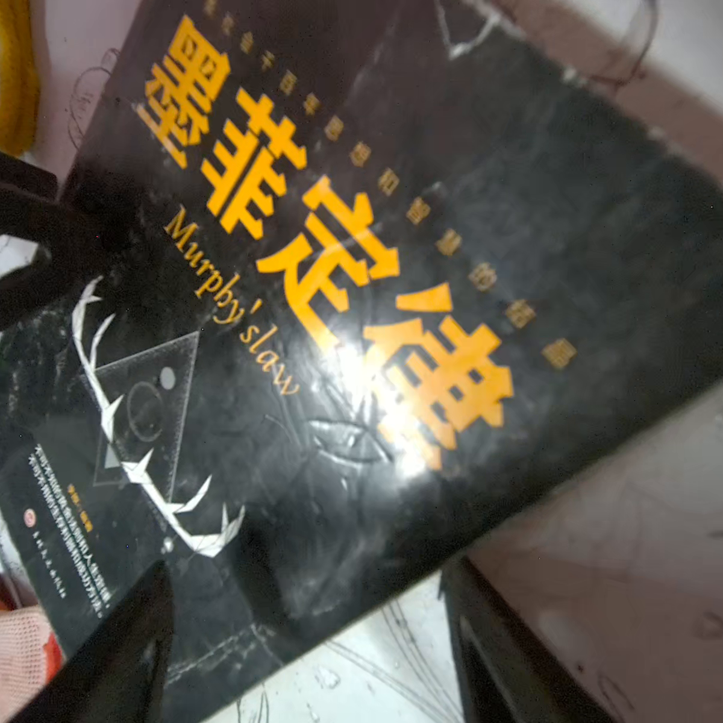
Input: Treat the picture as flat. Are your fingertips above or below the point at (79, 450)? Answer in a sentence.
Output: In the picture, the fingertips are below the point at (79, 450).
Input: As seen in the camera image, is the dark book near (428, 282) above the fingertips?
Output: Yes.
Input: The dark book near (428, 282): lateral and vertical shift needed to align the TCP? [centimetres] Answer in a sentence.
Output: The planar move that aligns the end effector with the dark book is 2.3 cm right and 6.5 cm up.
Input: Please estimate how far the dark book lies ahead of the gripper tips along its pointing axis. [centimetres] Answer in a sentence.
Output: Depth-wise, along the approach, the dark book lies in front of the fingers by 1.0 cm.
